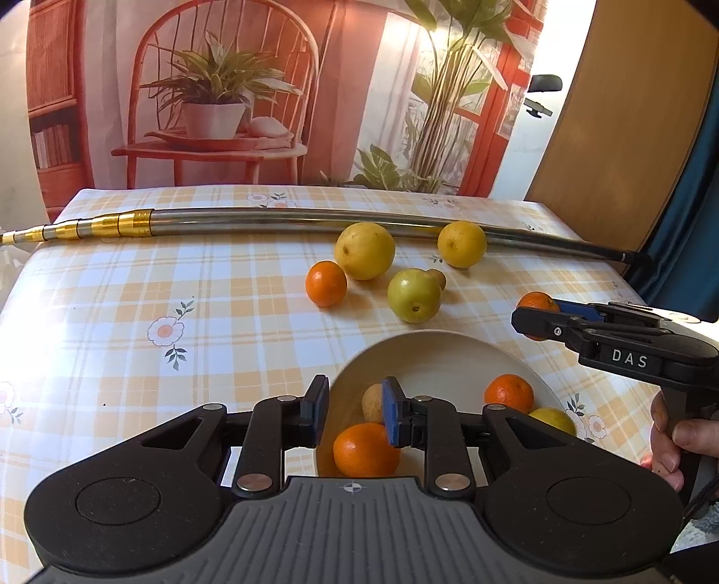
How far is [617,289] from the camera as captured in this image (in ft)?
1.478

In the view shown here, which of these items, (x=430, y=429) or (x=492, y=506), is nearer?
(x=492, y=506)

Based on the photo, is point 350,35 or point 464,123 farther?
point 464,123

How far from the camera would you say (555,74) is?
687 millimetres

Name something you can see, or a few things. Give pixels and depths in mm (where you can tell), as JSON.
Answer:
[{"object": "wooden panel", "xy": [628, 112]}, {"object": "lemon", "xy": [552, 417]}, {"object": "long telescopic metal pole", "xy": [278, 221], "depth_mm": 347}, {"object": "small brown fruit", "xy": [372, 402], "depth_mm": 204}, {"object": "green fruit", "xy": [414, 295], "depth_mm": 276}, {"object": "checked tablecloth", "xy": [135, 292], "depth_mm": 261}]

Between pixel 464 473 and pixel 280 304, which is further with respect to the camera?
pixel 280 304

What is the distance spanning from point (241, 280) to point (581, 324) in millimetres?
275

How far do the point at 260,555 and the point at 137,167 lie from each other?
33.30 inches

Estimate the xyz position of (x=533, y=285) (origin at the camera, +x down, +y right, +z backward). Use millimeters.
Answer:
(-24, 233, -391)

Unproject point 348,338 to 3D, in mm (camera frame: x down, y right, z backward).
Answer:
(27, -4, -275)

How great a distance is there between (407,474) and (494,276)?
0.908 ft

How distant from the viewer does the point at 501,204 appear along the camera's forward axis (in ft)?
1.940

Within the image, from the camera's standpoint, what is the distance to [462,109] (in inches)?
26.24

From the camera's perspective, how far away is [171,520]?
0.146 ft

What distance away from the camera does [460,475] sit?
6.2 centimetres

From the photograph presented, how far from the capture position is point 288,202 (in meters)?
0.425

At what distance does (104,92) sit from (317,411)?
2.656ft

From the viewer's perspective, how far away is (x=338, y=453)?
0.571 feet
